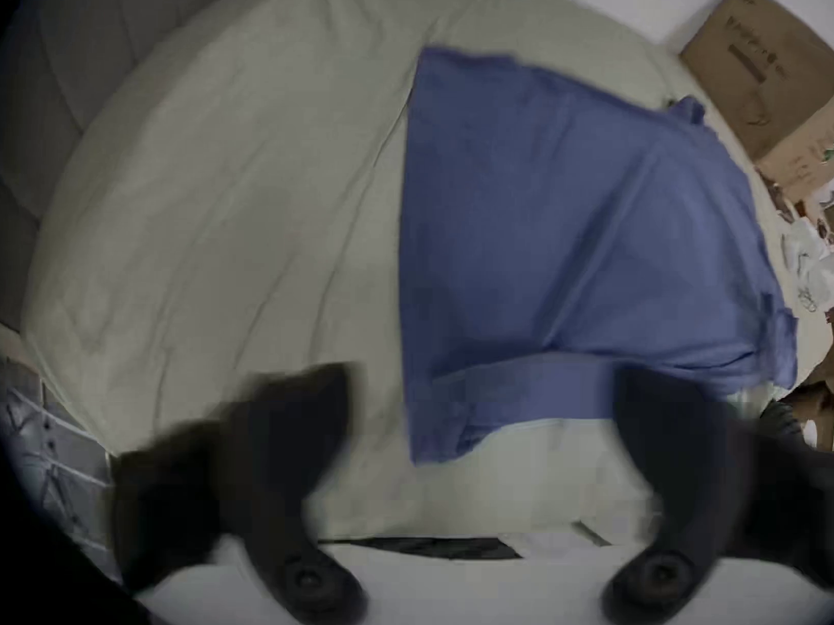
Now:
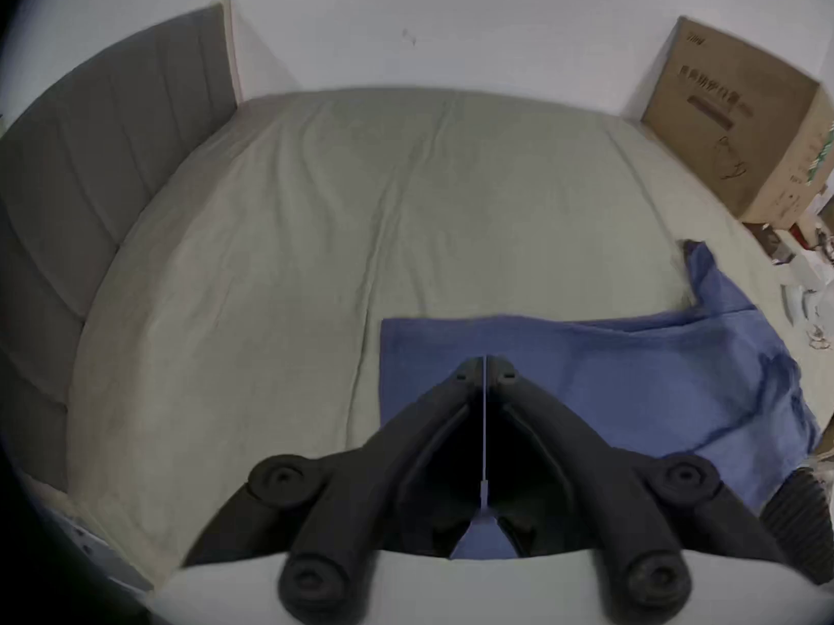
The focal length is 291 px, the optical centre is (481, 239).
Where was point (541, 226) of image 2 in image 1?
[583, 78]
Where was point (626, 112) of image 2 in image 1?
[666, 43]
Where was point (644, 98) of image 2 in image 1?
[686, 37]
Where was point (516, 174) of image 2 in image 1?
[562, 40]
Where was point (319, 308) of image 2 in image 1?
[363, 77]
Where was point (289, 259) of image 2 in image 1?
[336, 45]
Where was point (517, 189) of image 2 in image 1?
[562, 49]
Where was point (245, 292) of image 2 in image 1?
[282, 66]
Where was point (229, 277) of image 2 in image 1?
[266, 57]
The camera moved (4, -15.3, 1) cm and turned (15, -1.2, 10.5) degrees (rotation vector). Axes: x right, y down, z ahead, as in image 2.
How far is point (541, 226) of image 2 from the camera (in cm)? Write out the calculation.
In image 1: (583, 78)
Lens distortion: too large to triangulate
Depth by eye ≈ 44.8 cm
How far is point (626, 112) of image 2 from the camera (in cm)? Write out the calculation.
In image 1: (666, 43)
Lens distortion: too large to triangulate
Depth by eye ≈ 100.4 cm
